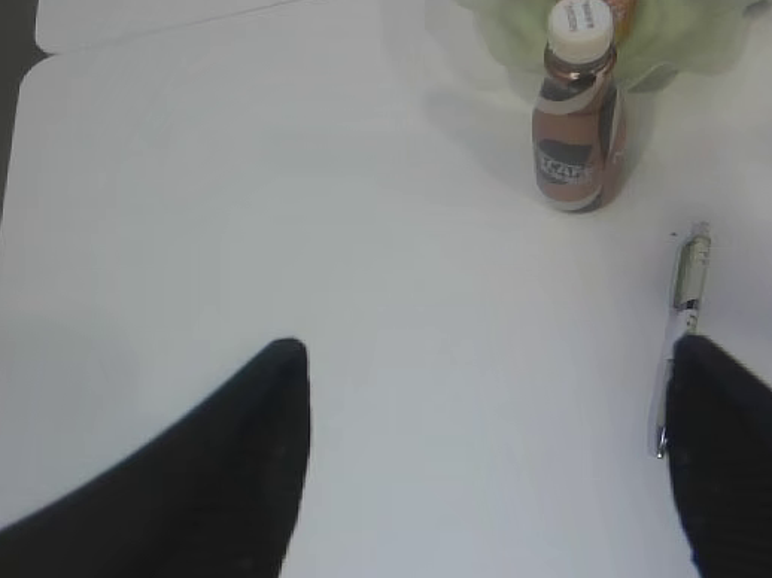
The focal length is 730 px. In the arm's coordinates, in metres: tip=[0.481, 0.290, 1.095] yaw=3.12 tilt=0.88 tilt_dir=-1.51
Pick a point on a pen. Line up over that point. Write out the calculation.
Pen: pixel (692, 256)
Going straight down, the gripper lands at: (534, 542)
Error right in the image: about 0.103 m
Error up in the image: about 0.158 m
Image right, in the arm's axes = (cos(yaw), sin(yaw)) = (cos(3.12), sin(3.12)) = (-1.000, 0.022)
Image up, in the arm's axes = (-sin(yaw), cos(yaw)) = (-0.022, -1.000)
Move = error right * image right + error up * image up = 0.103 * (-1.000, 0.022) + 0.158 * (-0.022, -1.000) = (-0.106, -0.156) m
New position = tip + move = (0.481, 0.290) + (-0.106, -0.156) = (0.375, 0.134) m
Length of the move = sqrt((-0.106)^2 + (-0.156)^2) = 0.189 m
Lined up before the move (within 0.02 m)? 0.189 >= 0.02, so no
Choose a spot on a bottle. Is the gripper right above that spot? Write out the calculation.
Bottle: pixel (580, 108)
Going straight down, the gripper lands at: (534, 542)
Error right in the image: about 0.034 m
Error up in the image: about 0.202 m
Image right, in the arm's axes = (cos(yaw), sin(yaw)) = (cos(3.12), sin(3.12)) = (-1.000, 0.022)
Image up, in the arm's axes = (-sin(yaw), cos(yaw)) = (-0.022, -1.000)
Move = error right * image right + error up * image up = 0.034 * (-1.000, 0.022) + 0.202 * (-0.022, -1.000) = (-0.038, -0.201) m
New position = tip + move = (0.481, 0.290) + (-0.038, -0.201) = (0.443, 0.089) m
Length of the move = sqrt((-0.038)^2 + (-0.201)^2) = 0.205 m
Lined up (within 0.02 m)? 0.205 >= 0.02, so no
